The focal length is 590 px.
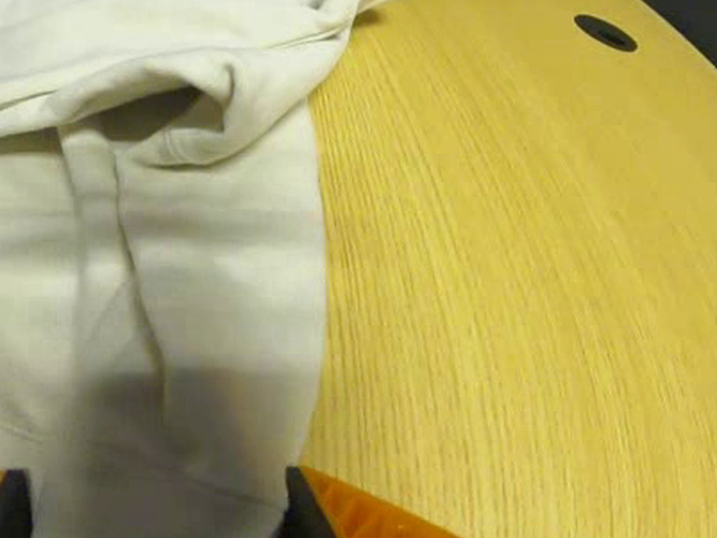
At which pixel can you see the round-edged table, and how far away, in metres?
[607,297], 0.246 metres

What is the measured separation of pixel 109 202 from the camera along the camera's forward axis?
0.641 feet

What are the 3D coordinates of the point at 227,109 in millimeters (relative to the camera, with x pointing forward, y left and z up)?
(191, 43, 63)

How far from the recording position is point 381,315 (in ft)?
0.692

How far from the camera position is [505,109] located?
12.44 inches

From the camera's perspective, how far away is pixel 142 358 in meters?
0.164

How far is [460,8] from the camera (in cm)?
39.0

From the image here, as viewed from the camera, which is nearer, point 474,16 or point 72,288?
point 72,288

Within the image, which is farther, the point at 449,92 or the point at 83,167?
the point at 449,92

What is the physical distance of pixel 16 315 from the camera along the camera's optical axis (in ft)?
0.534

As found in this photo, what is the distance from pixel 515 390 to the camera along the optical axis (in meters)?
0.206

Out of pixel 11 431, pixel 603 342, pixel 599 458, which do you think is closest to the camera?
pixel 11 431

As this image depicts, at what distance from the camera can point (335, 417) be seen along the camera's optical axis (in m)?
0.183

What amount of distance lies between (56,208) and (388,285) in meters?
0.131

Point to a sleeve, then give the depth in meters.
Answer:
(217, 333), 0.173 meters

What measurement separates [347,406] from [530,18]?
1.244ft

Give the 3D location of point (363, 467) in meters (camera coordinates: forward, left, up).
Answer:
(0.176, -0.006, -0.071)

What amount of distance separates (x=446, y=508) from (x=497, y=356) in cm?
6.7

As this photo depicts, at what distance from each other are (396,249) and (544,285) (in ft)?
0.225
